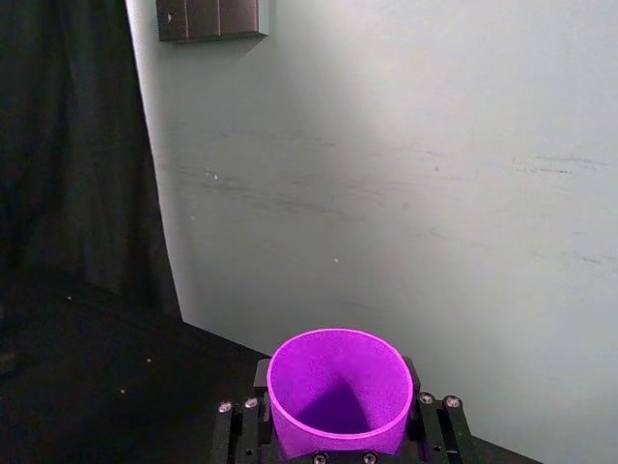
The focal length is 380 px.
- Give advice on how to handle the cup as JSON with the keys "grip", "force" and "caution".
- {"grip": "hold it by its outer sides", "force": "gentle", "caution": "avoid squeezing the rim out of shape and keep it upright"}
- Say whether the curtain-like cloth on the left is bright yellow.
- No, the cloth on the left is black.
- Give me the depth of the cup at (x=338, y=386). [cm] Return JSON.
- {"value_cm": 16.4}
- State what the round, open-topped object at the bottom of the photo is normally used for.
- It is normally used for holding drinks or other contents.
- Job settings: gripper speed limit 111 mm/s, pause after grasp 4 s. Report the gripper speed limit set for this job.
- 111 mm/s
